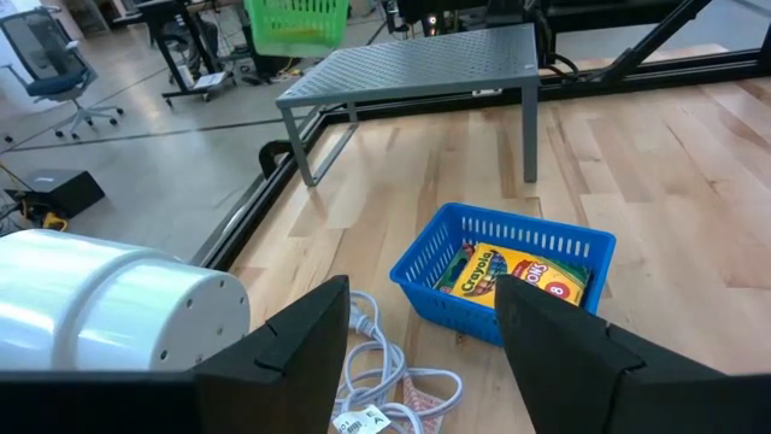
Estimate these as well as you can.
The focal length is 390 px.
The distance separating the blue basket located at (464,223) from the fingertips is 0.28 meters.
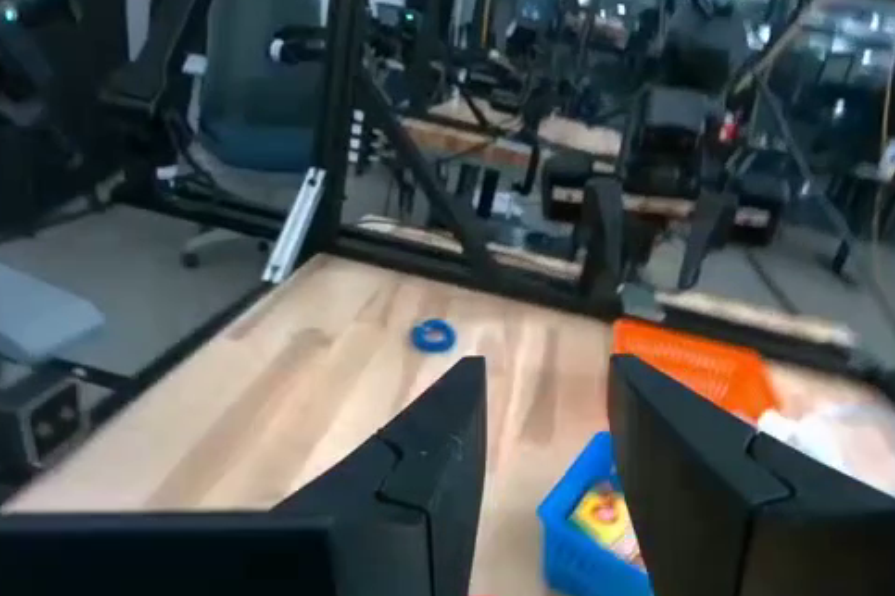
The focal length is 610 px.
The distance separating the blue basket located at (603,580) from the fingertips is 0.28 meters.
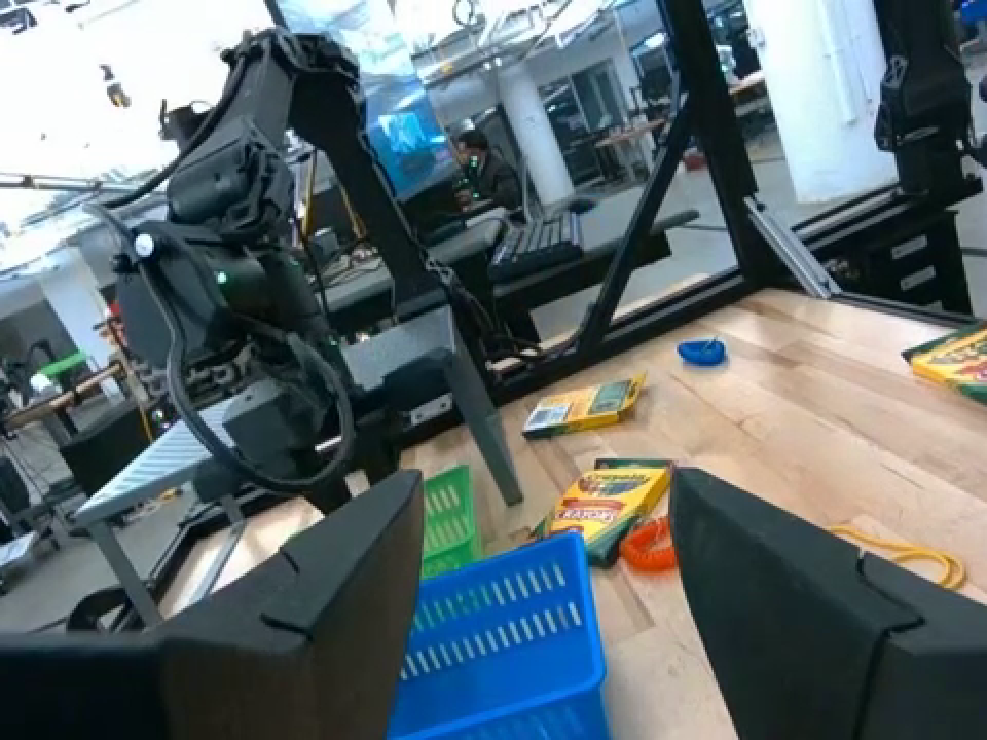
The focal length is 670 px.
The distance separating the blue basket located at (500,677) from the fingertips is 0.28 meters.
